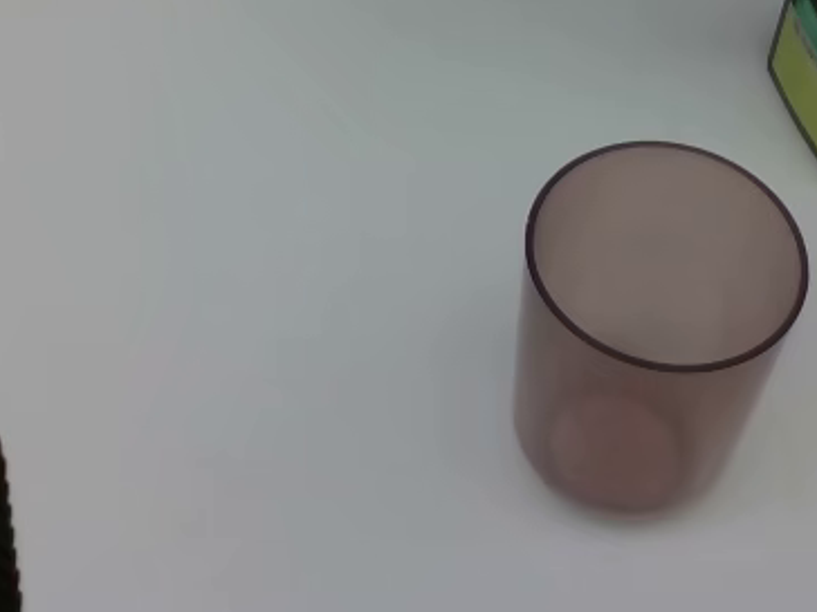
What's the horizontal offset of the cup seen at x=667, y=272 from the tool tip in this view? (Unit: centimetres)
right 6.8 cm

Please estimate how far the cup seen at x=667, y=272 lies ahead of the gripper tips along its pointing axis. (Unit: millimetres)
234 mm

